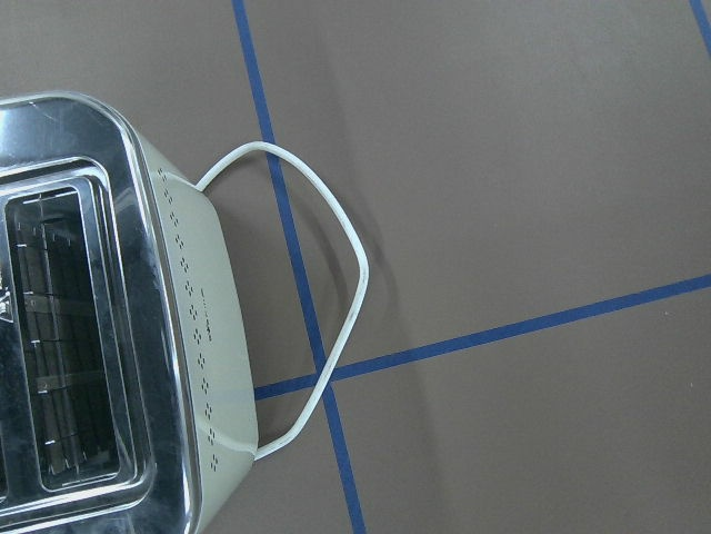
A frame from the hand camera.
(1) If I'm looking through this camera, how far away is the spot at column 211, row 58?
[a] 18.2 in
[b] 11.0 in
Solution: [a]
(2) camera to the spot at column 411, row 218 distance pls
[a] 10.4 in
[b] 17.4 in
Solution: [b]
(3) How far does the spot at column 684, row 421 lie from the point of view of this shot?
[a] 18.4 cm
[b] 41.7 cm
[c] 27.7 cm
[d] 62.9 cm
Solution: [b]
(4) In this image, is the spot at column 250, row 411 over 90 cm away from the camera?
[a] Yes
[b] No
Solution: [b]
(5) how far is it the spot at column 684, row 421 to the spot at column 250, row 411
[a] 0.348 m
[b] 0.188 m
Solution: [a]
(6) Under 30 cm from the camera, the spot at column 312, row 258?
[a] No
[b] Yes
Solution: [a]
